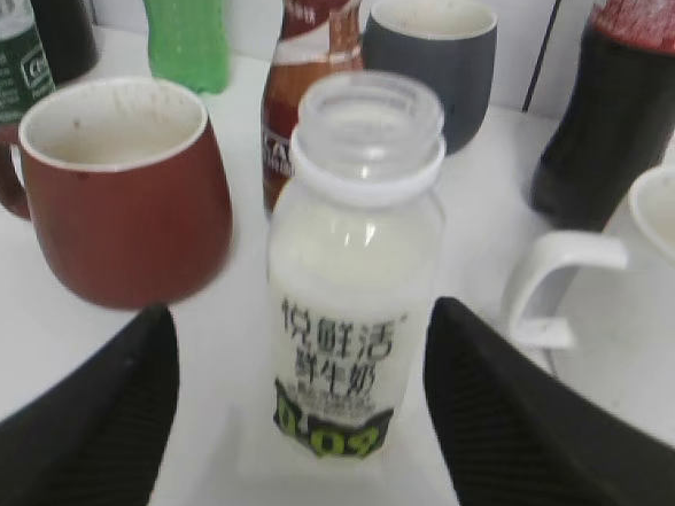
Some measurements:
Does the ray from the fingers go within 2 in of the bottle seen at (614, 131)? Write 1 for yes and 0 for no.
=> 0
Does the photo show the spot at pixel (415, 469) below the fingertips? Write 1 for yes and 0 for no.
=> 1
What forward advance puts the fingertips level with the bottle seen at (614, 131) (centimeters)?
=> 16.4
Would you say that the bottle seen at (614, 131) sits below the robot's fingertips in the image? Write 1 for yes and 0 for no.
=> 0
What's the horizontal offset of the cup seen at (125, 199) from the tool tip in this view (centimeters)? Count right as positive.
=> -6.7
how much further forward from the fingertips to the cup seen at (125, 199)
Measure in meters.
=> 0.106
